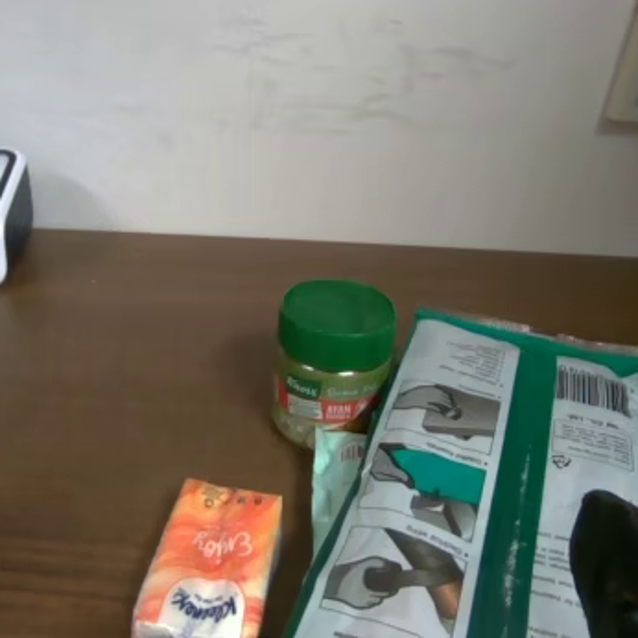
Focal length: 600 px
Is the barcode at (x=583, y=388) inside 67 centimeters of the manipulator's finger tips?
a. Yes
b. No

a

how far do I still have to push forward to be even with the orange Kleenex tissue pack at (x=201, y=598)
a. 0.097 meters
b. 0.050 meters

a

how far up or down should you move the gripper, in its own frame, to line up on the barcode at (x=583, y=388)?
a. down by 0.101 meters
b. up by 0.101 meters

a

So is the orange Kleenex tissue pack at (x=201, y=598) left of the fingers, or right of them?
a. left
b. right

a

